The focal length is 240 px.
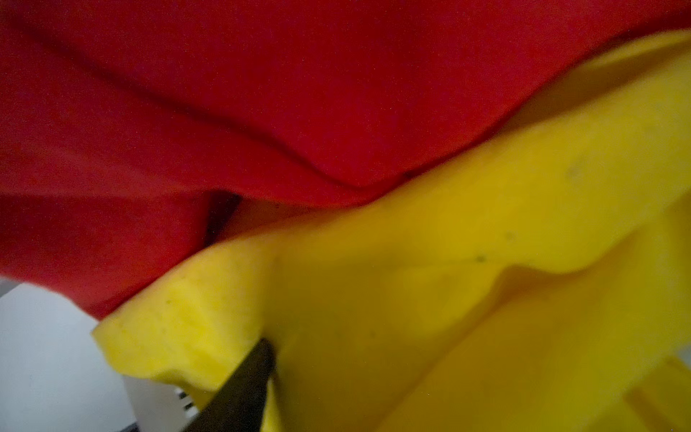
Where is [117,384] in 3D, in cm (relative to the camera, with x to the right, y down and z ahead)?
(-26.4, 18.7, 28.2)

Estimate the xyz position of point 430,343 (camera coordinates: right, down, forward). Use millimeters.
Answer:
(22, 32, 63)

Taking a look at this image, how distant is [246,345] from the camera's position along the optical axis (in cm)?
9.6

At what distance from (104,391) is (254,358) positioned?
361mm

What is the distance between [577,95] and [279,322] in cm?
9.9

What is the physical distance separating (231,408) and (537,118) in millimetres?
99

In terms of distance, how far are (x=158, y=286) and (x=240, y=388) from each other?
0.062m

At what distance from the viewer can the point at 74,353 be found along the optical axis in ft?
1.045

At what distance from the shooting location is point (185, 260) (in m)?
0.097

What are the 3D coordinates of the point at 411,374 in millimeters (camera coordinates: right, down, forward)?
(18, 41, 65)

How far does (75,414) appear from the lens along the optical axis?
29.4 centimetres

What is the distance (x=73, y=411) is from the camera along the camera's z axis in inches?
11.68

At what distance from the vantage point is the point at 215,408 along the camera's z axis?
61 millimetres

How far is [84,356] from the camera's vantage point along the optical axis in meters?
0.311

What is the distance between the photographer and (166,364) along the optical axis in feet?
0.396

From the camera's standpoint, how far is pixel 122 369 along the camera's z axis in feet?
0.447
